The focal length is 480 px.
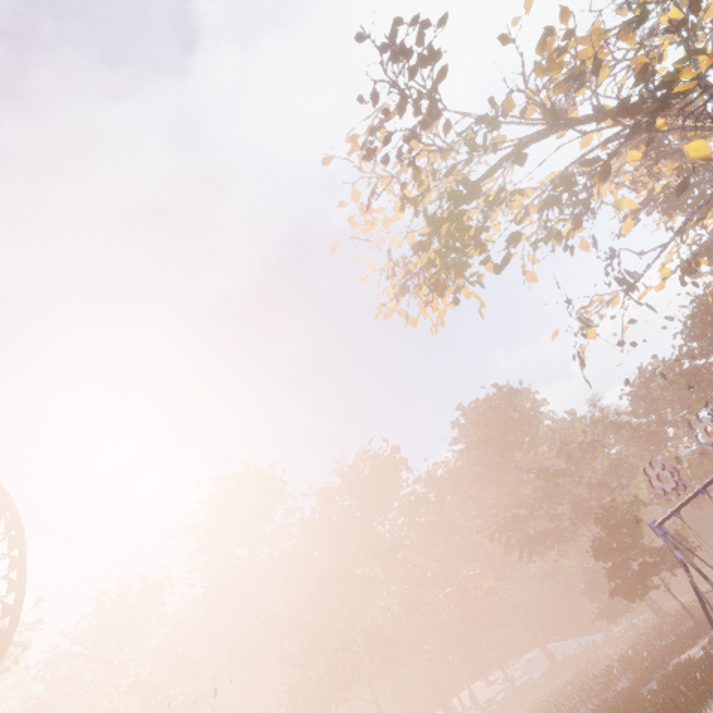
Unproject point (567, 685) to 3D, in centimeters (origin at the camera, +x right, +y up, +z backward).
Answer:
(2101, -3269, -5273)

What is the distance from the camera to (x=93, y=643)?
51693 millimetres

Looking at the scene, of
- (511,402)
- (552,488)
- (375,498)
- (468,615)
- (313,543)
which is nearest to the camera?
(552,488)

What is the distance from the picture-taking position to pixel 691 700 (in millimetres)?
20497

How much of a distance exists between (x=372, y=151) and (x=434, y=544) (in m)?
55.5

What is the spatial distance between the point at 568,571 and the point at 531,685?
63.3 feet

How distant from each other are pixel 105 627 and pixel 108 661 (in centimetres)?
374

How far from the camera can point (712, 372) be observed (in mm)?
47047

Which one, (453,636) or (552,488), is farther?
(453,636)

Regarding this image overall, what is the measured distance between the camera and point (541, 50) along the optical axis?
17.3 meters

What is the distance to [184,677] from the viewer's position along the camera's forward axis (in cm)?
5284

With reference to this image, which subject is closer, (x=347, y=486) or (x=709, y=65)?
(x=709, y=65)

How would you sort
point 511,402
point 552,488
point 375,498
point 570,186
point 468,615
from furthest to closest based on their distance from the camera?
point 468,615
point 375,498
point 511,402
point 552,488
point 570,186

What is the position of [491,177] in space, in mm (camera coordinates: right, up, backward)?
(6236, 8429, -21937)

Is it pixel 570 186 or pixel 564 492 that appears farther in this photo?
pixel 564 492

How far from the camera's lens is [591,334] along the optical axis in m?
23.7

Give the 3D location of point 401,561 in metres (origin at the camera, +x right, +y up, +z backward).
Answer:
(5.19, -24.14, -60.20)

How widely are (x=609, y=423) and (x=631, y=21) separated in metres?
47.0

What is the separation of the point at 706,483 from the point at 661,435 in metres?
48.6

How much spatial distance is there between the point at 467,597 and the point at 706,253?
5770cm

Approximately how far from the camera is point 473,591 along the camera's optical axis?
76722 millimetres

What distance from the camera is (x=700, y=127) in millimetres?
19381

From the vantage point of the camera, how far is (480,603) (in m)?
81.3
